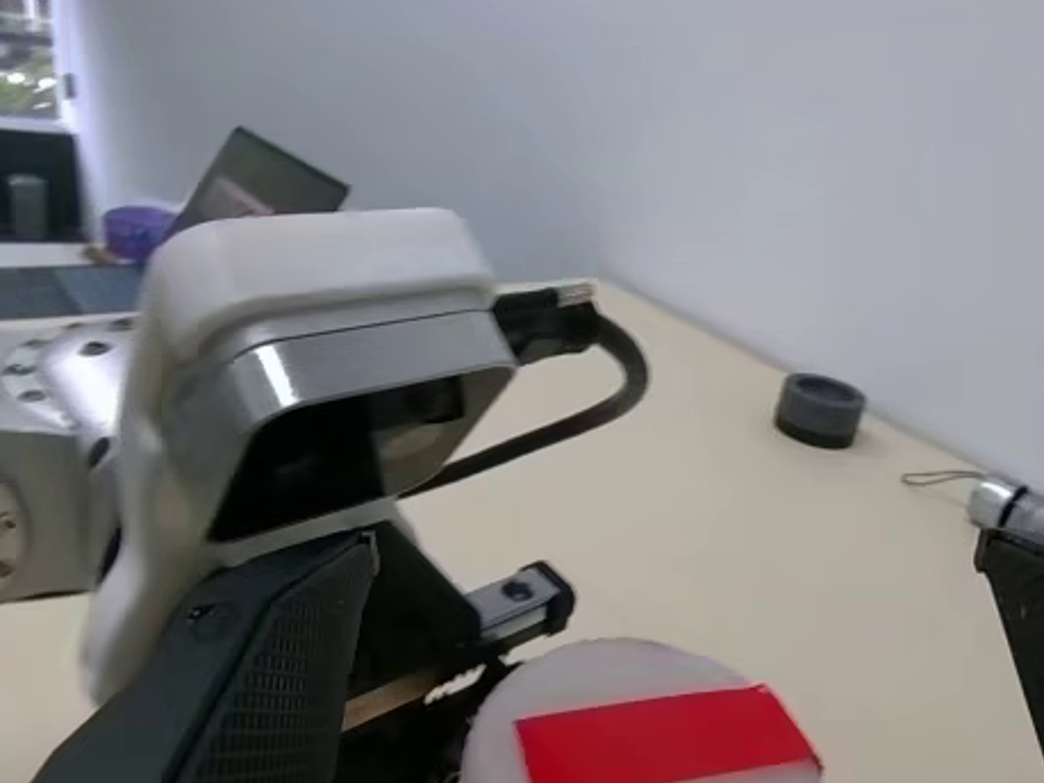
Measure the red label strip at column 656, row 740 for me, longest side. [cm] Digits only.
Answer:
3.4
